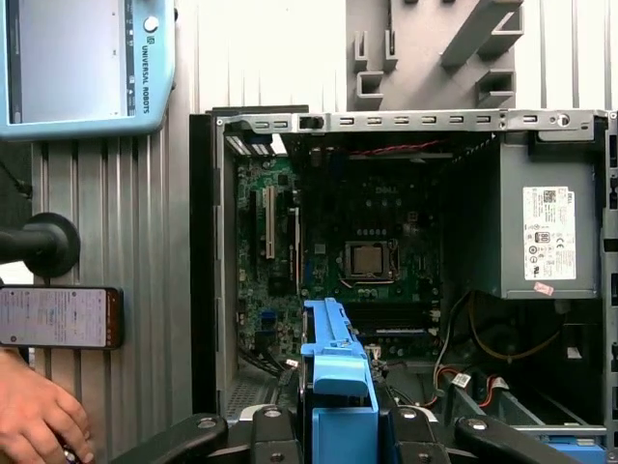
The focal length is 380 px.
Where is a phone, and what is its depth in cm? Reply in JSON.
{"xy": [80, 318], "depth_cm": 47.5}
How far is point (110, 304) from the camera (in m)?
0.473
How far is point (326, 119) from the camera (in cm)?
30.7
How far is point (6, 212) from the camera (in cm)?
49.9
